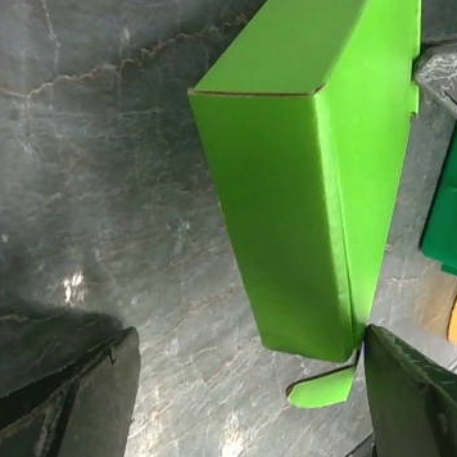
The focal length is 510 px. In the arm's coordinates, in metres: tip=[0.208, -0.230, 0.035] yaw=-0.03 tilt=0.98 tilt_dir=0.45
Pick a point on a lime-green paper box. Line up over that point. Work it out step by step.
Lime-green paper box: pixel (304, 108)
Where the gripper would land: (249, 341)
Error right in the picture ≈ -0.017 m (measured in the arm's xy plane; from this camera angle, the point appears right of the landing spot)
Error up in the picture ≈ 0.072 m
Picture right, in the arm's axes = (cos(yaw), sin(yaw)) = (cos(-0.03), sin(-0.03)) = (1.000, -0.030)
Picture up, in the arm's axes = (-sin(yaw), cos(yaw)) = (0.030, 1.000)
Move = error right × picture right + error up × picture up = -0.017 × (1.000, -0.030) + 0.072 × (0.030, 1.000) = (-0.015, 0.073) m
Goal = tip + move = (0.208, -0.230) + (-0.015, 0.073) = (0.193, -0.157) m
Distance to move = √((-0.015)² + 0.073²) = 0.075 m
Lined up before moving (within 0.02 m)? 0.075 ≥ 0.02, so no
